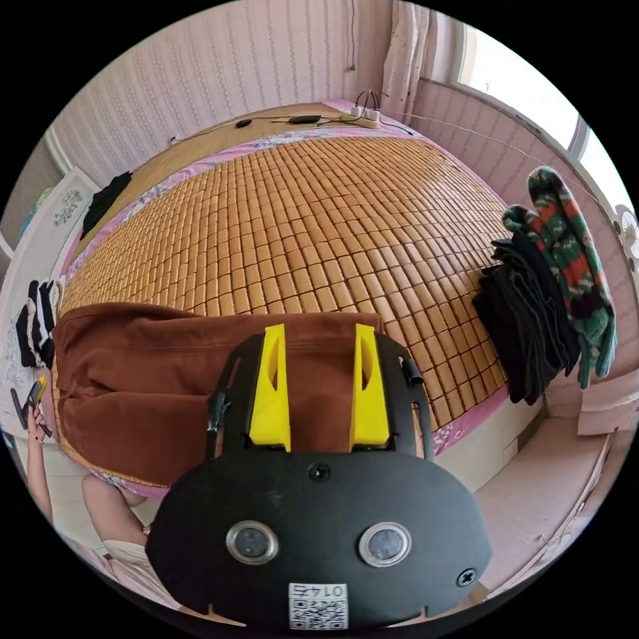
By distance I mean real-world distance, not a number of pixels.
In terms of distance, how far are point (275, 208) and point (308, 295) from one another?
238mm

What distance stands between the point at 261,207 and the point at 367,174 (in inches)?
11.33

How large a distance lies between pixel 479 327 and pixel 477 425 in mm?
173

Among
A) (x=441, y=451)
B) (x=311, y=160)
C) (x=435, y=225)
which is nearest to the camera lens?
(x=441, y=451)

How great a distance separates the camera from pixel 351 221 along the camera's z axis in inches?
12.89

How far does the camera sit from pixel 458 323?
260 millimetres

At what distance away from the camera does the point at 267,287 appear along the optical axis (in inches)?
11.37

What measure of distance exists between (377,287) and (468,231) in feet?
1.024

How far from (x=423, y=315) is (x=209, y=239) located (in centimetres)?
44.0

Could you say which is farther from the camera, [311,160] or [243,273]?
[311,160]

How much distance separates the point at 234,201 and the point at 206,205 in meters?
0.093

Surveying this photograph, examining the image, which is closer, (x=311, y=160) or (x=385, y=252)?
(x=385, y=252)

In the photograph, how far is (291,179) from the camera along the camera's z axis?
1.278 ft

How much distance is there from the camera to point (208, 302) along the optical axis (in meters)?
0.286

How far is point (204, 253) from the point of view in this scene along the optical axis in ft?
1.069

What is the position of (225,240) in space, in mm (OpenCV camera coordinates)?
(-195, -176, 331)

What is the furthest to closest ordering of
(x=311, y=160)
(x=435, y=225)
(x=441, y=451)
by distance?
(x=311, y=160) → (x=435, y=225) → (x=441, y=451)

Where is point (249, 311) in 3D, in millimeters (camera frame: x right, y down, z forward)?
(-112, -24, 278)

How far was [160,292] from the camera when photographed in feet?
1.013

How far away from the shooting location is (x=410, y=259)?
296 millimetres

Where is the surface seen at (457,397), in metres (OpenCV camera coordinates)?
(0.204, 0.105, 0.224)

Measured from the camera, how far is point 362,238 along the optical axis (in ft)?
1.024

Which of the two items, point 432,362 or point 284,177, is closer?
point 432,362
